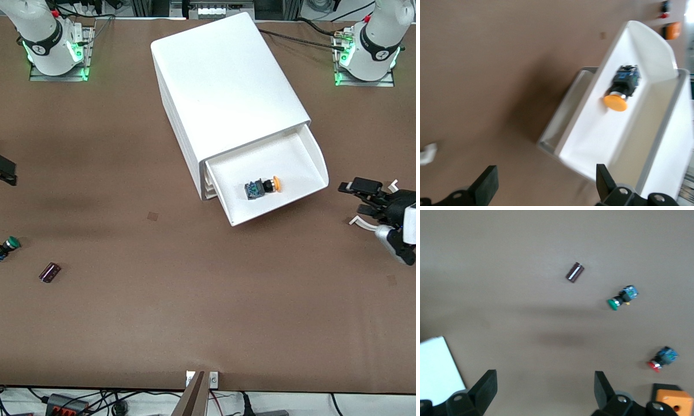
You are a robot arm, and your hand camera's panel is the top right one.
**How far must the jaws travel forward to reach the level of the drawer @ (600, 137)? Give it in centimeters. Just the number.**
12.1

